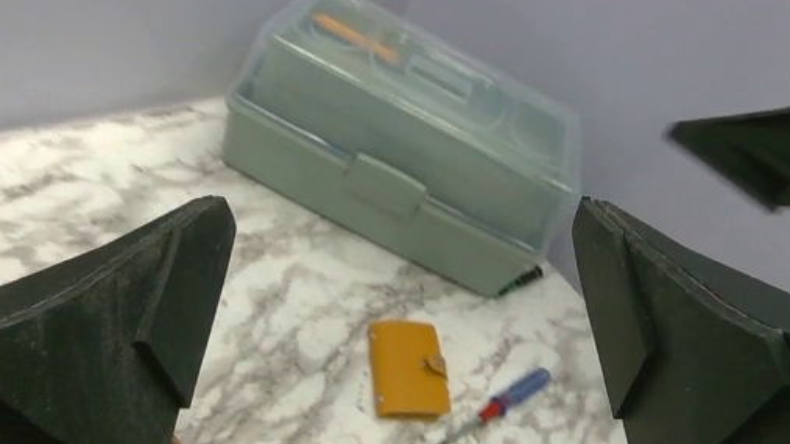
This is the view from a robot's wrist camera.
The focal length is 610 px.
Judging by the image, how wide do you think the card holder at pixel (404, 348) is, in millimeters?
82
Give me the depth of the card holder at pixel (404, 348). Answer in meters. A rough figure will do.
0.67
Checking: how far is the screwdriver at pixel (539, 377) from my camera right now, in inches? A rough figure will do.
29
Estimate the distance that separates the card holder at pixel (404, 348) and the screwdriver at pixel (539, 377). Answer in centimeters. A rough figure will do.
18
